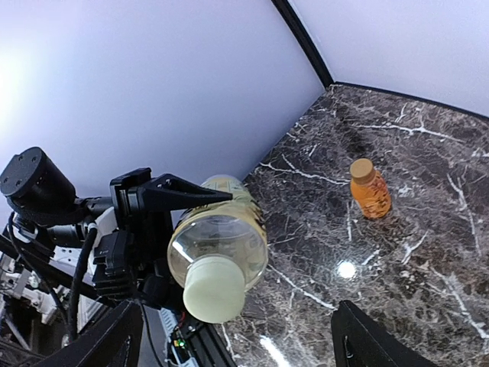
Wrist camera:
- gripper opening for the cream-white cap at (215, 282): 2.9 centimetres
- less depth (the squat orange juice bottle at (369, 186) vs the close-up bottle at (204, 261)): The close-up bottle
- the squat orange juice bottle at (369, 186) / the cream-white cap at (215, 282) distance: 34.6 centimetres
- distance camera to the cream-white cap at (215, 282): 11.7 centimetres
